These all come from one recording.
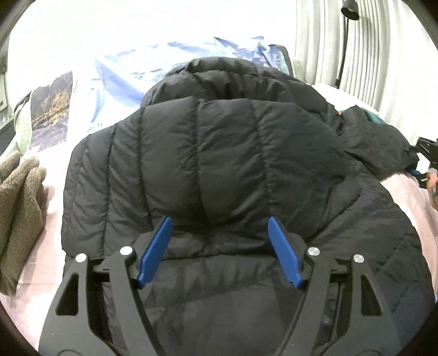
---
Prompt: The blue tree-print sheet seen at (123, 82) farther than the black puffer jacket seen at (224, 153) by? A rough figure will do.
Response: 22 inches

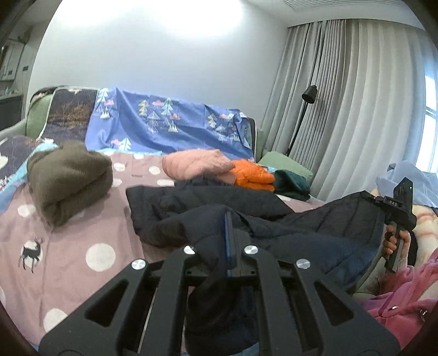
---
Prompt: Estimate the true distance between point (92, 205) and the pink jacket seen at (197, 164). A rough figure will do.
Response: 15 inches

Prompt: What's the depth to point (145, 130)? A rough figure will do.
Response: 44 inches

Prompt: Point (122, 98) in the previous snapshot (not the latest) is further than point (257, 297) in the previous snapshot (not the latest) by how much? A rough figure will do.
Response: 25 inches

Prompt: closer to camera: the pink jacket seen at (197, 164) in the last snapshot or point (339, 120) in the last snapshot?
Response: the pink jacket seen at (197, 164) in the last snapshot

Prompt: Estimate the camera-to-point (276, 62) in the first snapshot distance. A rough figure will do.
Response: 36 inches

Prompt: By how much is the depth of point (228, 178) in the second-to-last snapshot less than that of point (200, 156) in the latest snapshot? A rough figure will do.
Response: 20 inches

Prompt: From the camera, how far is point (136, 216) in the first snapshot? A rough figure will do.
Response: 6 inches

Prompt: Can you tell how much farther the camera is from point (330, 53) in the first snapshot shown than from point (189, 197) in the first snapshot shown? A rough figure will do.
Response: 26 inches

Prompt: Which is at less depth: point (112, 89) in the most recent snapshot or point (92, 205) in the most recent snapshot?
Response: point (92, 205) in the most recent snapshot

